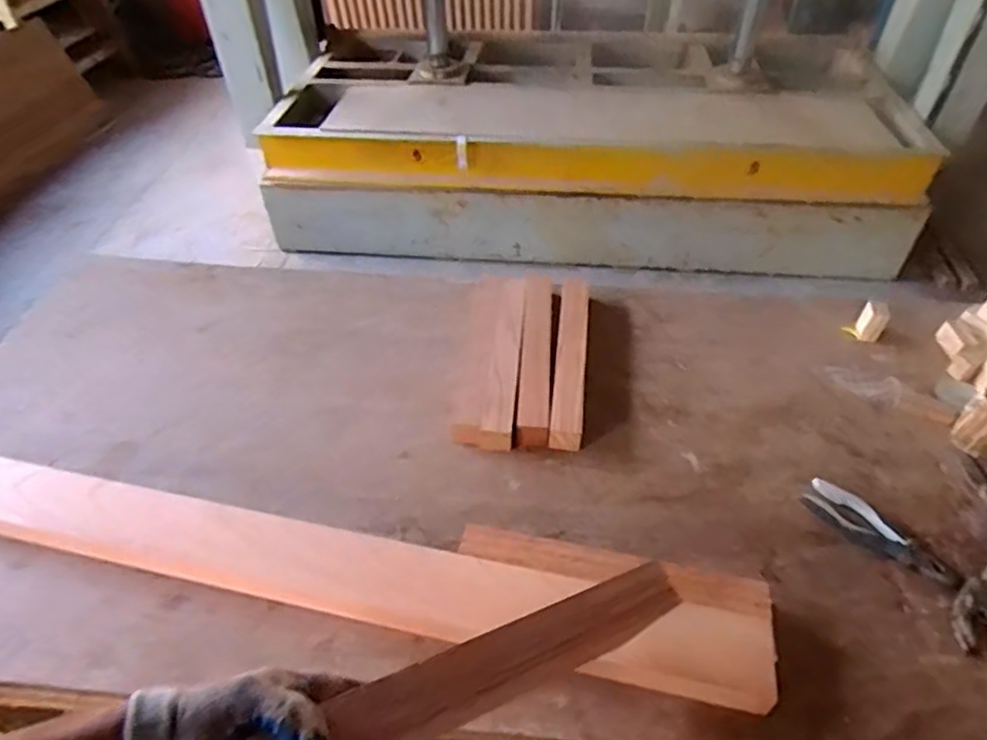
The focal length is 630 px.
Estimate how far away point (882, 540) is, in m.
0.851
